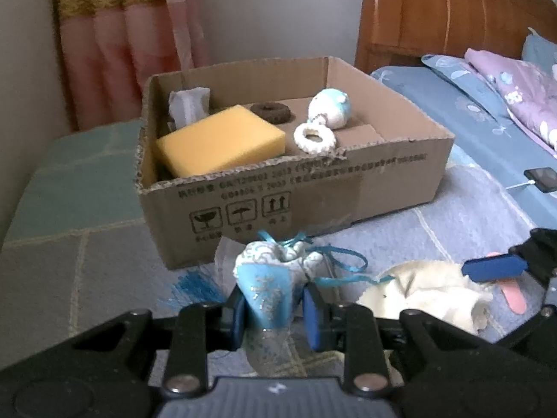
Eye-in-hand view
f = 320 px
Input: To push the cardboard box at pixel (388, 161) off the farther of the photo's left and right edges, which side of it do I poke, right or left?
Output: right
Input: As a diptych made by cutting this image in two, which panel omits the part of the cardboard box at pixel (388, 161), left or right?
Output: left
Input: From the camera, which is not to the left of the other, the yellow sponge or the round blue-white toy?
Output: the round blue-white toy
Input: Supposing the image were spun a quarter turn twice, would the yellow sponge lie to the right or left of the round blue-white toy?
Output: right
